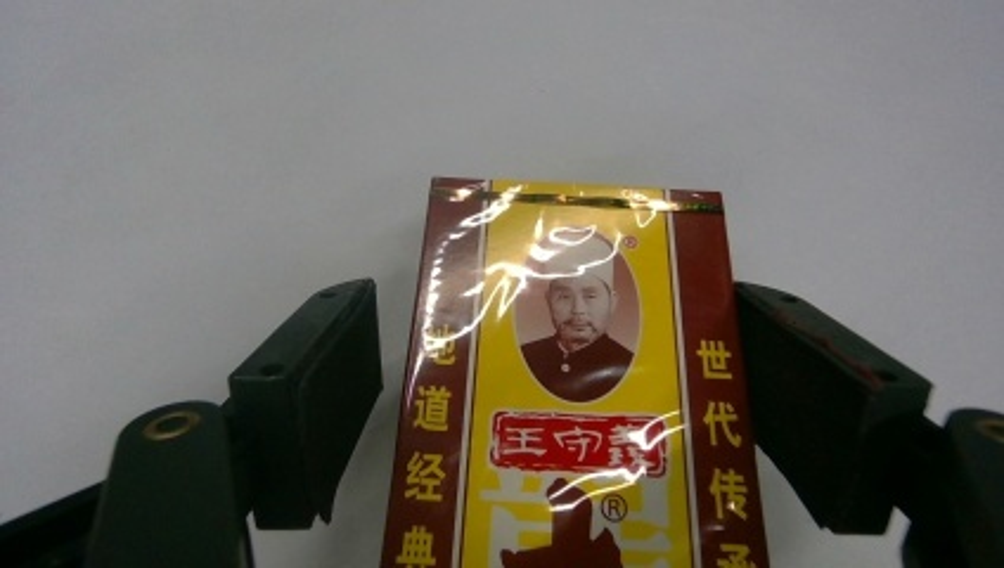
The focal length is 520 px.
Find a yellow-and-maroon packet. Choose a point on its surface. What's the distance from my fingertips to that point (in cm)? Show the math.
Where the fingertips would meet: at (546, 318), depth ≈ 11.4 cm
Yellow-and-maroon packet: at (574, 465), depth ≈ 8.2 cm
Forward = object depth - fingertip depth = 8.2 - 11.4 = -3.2 cm
Right of the fingertips ≈ 0.2 cm
Down from the fingertips ≈ 2.1 cm
Straight-line distance = √(forward² + right² + down²) = √((-3.2)² + 0.2² + 2.1²) = 3.8 cm
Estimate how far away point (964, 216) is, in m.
0.129
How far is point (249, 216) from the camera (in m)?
0.127
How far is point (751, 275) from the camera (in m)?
0.122
